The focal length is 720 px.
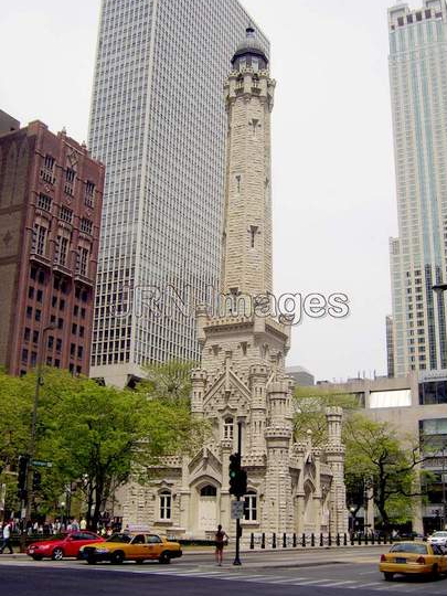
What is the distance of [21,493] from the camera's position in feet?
129

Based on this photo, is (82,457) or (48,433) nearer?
(82,457)

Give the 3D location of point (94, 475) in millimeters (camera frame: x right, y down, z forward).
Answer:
(-8844, 12136, 49236)

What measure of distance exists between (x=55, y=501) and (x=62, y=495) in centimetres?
105

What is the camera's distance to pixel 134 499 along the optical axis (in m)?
63.5

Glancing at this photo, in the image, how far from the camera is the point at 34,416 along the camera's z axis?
41.0 m

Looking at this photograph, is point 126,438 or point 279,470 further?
point 279,470

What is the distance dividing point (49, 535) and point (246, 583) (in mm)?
30876

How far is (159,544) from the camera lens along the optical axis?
113 feet

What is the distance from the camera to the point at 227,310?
6749 centimetres

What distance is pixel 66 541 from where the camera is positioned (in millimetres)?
36100

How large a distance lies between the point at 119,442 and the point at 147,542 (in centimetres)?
1417

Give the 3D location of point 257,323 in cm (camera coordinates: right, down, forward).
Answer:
(309, 234, 6483)

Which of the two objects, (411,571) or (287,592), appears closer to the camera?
(287,592)

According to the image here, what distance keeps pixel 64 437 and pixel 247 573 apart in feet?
78.0

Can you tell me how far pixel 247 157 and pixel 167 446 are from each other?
30.2 metres

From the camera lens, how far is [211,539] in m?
57.6

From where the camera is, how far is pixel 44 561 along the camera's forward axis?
34417 mm

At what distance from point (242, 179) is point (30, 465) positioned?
39.3 m

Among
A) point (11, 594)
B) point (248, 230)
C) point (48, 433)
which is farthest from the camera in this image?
point (248, 230)

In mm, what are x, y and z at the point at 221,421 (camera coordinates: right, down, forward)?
(-194, 10958, 63908)

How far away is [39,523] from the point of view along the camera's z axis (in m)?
74.1

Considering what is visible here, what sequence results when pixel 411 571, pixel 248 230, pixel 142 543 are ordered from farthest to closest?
pixel 248 230 > pixel 142 543 > pixel 411 571
